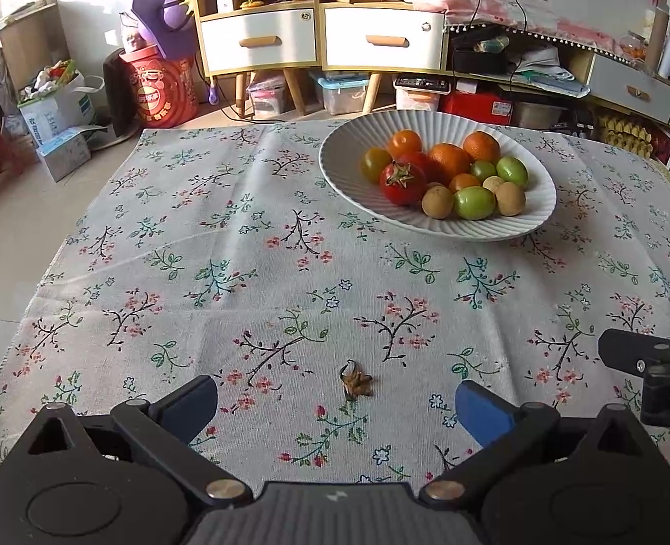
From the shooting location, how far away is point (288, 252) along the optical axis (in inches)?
11.24

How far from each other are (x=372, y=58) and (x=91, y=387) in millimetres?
1116

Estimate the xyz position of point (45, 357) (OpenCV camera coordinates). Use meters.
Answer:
(-0.228, 0.062, 0.222)

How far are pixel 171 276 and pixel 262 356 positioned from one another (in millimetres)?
108

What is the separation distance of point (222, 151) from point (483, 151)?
0.913 ft

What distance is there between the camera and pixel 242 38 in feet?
3.15

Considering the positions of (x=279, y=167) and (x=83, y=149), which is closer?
(x=279, y=167)

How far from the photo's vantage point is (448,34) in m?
0.92

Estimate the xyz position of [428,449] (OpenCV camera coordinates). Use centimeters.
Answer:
(5.1, 9.6, 18.2)

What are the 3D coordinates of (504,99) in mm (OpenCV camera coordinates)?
(556, -580, 1050)

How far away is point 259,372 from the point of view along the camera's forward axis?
219mm

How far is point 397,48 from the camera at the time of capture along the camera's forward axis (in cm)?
97.0

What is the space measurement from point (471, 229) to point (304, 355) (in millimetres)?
147

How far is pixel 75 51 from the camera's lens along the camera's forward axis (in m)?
1.13

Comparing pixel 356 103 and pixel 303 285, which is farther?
pixel 356 103

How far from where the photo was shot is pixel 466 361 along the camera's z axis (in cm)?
21.7

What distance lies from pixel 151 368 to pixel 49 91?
1.42 meters

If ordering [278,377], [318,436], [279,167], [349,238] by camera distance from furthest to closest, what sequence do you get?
[279,167], [349,238], [278,377], [318,436]

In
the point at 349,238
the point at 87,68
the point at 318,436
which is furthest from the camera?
the point at 87,68

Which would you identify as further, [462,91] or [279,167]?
[462,91]

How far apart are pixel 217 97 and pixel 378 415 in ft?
4.12

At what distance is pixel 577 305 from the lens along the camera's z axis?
0.24m

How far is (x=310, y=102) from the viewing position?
3.925ft
